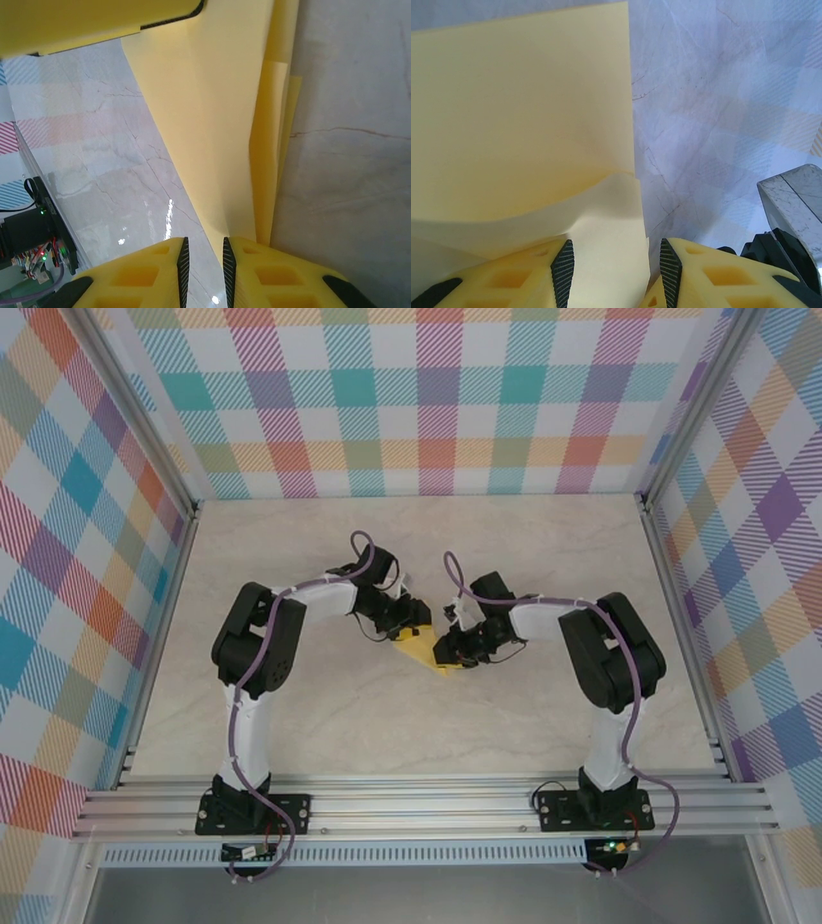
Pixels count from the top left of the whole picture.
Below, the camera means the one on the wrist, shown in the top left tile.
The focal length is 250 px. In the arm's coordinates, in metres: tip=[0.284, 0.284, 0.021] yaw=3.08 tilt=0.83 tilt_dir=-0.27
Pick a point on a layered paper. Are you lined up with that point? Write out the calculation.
Layered paper: at (213, 127)
Where the gripper would land if lowered straight down: (225, 238)
Gap right in the picture ≈ -0.006 m
Gap up in the picture ≈ 0.043 m
Picture right, in the arm's axes = (cos(yaw), sin(yaw)) = (cos(3.08), sin(3.08)) = (-0.998, 0.062)
Picture up, in the arm's axes = (-sin(yaw), cos(yaw)) = (-0.062, -0.998)
Move = gap right · picture right + gap up · picture up = -0.006 · (-0.998, 0.062) + 0.043 · (-0.062, -0.998) = (0.003, -0.043) m
Target = tip + move = (0.284, 0.284) + (0.003, -0.043) = (0.287, 0.241) m
Distance to move = √(0.003² + (-0.043)²) = 0.043 m
Lined up (within 0.02 m)? 0.043 ≥ 0.02, so no
